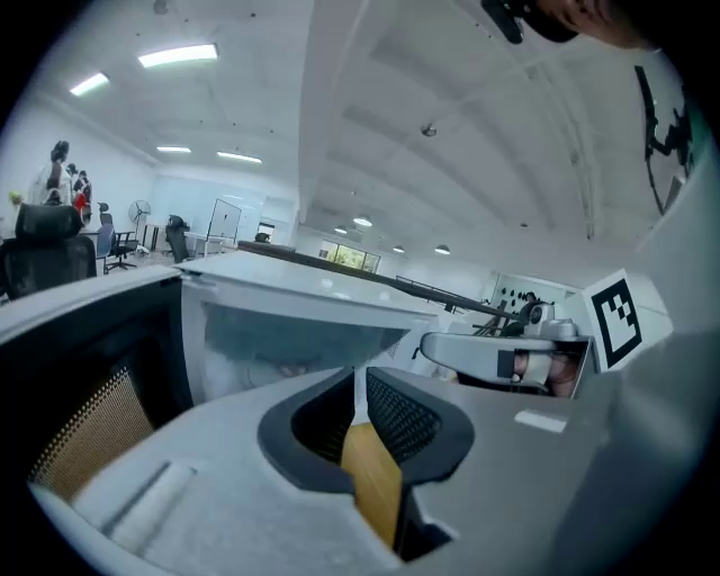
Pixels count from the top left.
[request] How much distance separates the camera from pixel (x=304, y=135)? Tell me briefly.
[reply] About 1.360 m.
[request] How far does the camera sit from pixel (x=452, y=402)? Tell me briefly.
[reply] Depth: 0.058 m.
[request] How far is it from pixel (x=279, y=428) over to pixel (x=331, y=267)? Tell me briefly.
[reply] roughly 0.834 m
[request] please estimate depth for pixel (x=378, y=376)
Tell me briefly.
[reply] Maybe 0.092 m.
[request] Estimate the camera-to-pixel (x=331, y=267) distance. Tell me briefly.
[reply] 0.860 m from the camera.
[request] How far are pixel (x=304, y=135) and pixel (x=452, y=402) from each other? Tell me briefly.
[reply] About 2.129 m.
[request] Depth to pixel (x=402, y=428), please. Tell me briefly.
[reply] Pixel (x=402, y=428) sits about 0.071 m away.
